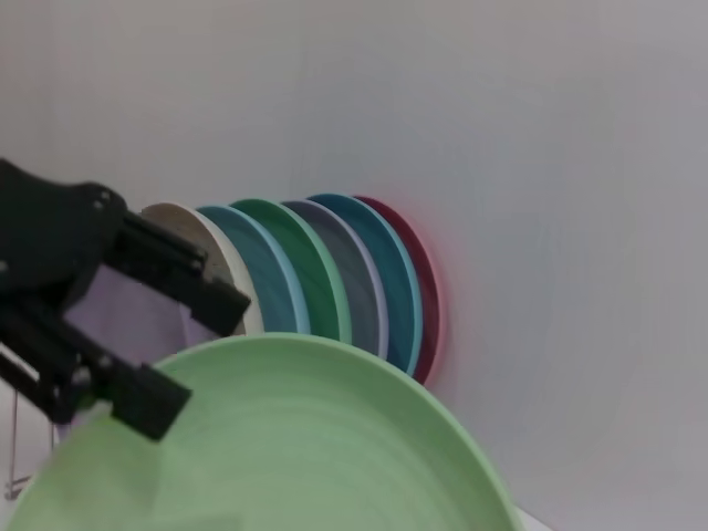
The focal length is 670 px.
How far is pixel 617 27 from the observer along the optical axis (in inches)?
16.81

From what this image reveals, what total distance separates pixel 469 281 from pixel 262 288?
0.598 feet

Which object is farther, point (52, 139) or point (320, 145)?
point (52, 139)

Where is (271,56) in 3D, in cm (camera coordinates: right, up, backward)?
(-8.5, 19.8, -63.3)

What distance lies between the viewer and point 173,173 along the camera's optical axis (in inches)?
30.19

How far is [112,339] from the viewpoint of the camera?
0.474 m

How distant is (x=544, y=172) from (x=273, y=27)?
11.87 inches

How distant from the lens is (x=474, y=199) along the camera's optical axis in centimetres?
51.5

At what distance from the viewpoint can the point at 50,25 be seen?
2.905 feet

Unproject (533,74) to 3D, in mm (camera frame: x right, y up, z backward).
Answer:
(119, 134, -467)

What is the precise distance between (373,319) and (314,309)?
0.052 meters

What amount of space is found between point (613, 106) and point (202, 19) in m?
0.434

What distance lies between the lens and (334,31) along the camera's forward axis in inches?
22.74

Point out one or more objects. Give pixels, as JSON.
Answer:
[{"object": "plate", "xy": [300, 444]}]

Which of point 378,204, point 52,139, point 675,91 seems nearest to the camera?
point 675,91

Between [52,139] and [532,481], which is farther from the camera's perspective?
[52,139]

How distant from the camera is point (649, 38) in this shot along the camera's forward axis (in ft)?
1.365

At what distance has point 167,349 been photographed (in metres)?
0.454
